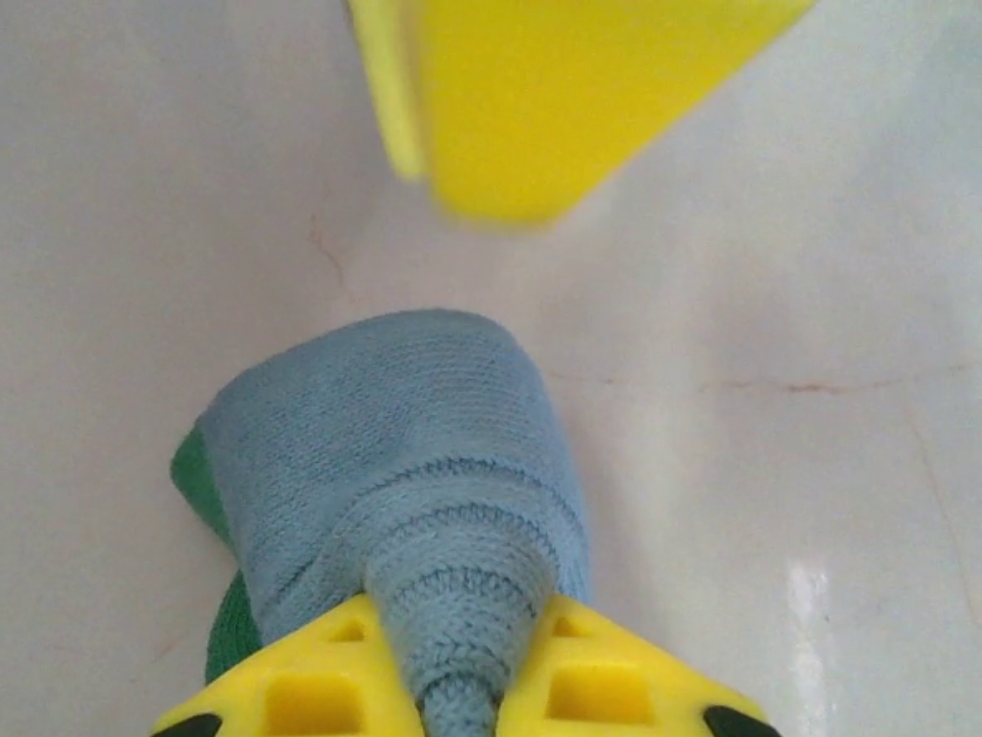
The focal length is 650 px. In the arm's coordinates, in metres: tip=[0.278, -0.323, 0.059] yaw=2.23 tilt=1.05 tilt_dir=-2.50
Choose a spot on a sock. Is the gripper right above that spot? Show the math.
Sock: pixel (393, 465)
Where the gripper would land: (462, 640)
Offset right in the image: about -0.010 m
Offset up in the image: about 0.022 m
Image right, in the arm's axes = (cos(yaw), sin(yaw)) = (cos(2.23), sin(2.23)) = (-0.612, 0.790)
Image up, in the arm's axes = (-sin(yaw), cos(yaw)) = (-0.790, -0.612)
Move = offset right * image right + offset up * image up = -0.010 * (-0.612, 0.790) + 0.022 * (-0.790, -0.612) = (-0.011, -0.021) m
Goal = tip + move = (0.278, -0.323) + (-0.011, -0.021) = (0.267, -0.344) m
Distance to move = sqrt((-0.011)^2 + (-0.021)^2) = 0.024 m
Lined up (within 0.02 m)? 0.024 >= 0.02, so no
